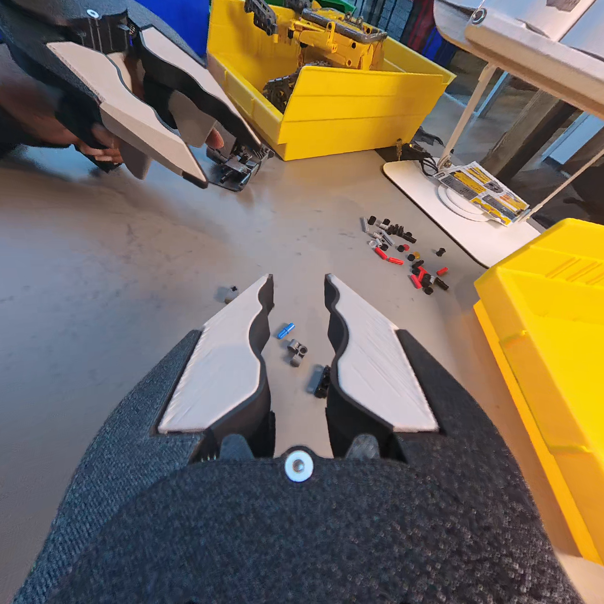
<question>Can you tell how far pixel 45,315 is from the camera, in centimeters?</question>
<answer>16.9</answer>
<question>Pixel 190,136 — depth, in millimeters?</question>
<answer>224</answer>
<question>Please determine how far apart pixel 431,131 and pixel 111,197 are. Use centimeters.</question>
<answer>285.6</answer>
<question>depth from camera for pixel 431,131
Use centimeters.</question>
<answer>229.6</answer>
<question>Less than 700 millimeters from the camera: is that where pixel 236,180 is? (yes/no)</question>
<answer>Yes</answer>
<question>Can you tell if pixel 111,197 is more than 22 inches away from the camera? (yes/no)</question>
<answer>No</answer>
